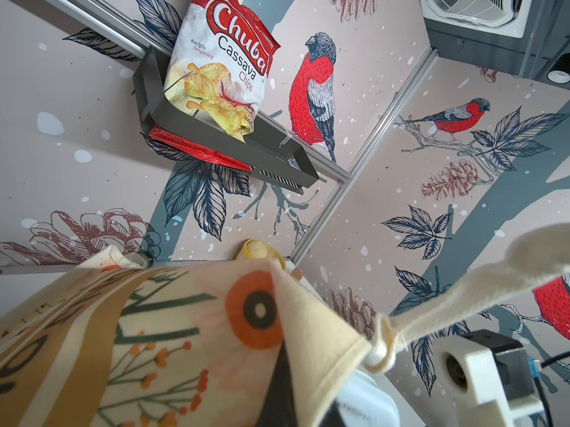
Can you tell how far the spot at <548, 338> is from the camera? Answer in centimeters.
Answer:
Around 60.1 cm.
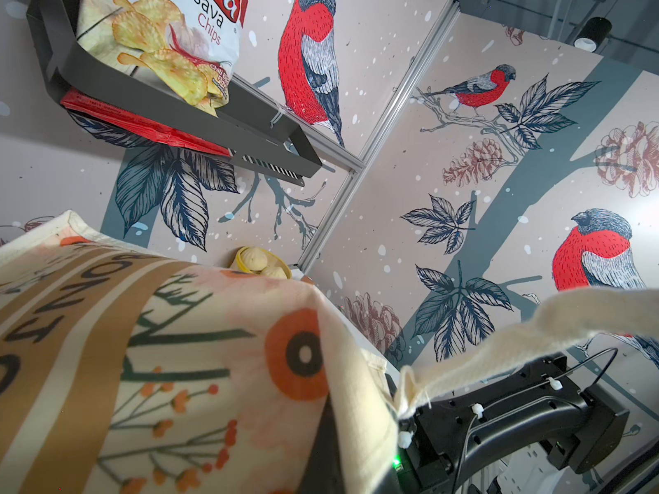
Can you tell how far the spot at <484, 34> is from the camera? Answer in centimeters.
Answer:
Around 77.5 cm.
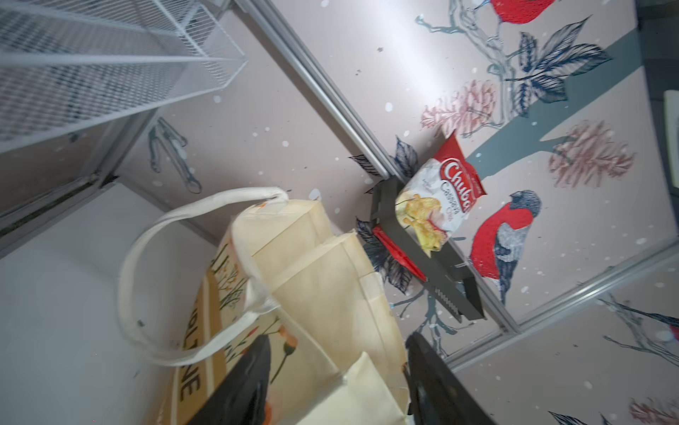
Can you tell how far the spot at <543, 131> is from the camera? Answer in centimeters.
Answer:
Around 55.9 cm.
